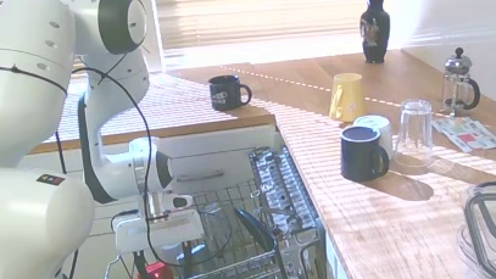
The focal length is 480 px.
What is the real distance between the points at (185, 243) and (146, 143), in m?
0.253
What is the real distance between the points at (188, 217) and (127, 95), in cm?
36.7
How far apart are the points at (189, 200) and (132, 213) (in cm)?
13.8
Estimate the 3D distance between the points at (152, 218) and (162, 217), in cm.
2.2
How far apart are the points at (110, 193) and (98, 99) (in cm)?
22.1
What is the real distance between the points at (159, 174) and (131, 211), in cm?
17.0
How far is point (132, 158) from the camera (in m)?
1.012
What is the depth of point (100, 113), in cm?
89.9
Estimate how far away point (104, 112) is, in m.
0.898
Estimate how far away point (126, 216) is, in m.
1.116
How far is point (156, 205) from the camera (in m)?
1.092
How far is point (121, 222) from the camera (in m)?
1.100
